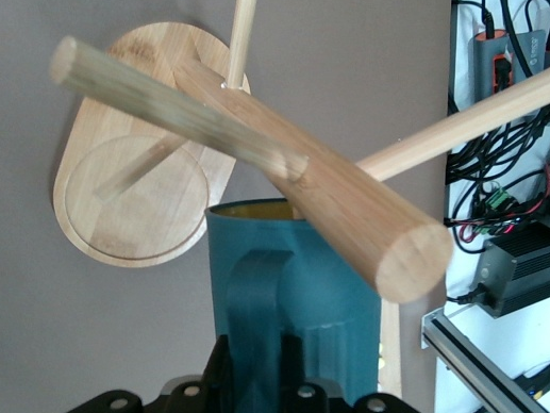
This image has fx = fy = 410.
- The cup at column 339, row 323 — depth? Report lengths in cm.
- 16.0 cm
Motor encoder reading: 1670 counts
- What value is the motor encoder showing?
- 1670 counts
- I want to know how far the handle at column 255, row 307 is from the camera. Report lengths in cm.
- 13.6 cm
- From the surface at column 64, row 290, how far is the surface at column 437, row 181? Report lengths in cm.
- 43.0 cm
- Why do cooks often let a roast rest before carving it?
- Resting helps the meat hold on to its juices when it's sliced.
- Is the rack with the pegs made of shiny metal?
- No, it's made of wood.
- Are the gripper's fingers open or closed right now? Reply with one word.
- Open
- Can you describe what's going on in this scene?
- A wooden rack with several round pegs stands on a grey surface, with a teal mug beneath its pegs and the black gripper at the bottom of the view. Off to the right are tangled cables, a dark metal box with fins and a metal rail on a white surface.
